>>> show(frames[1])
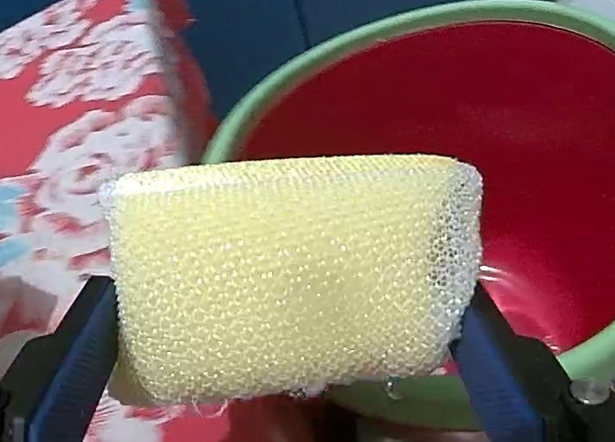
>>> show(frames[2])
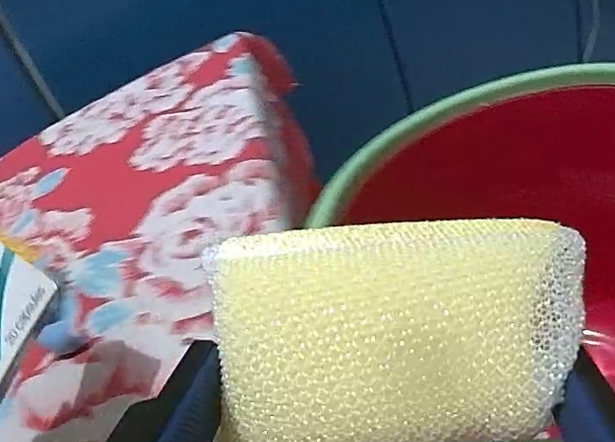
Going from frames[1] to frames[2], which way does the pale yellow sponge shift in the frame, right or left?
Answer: right
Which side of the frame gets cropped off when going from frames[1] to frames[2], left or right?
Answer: right
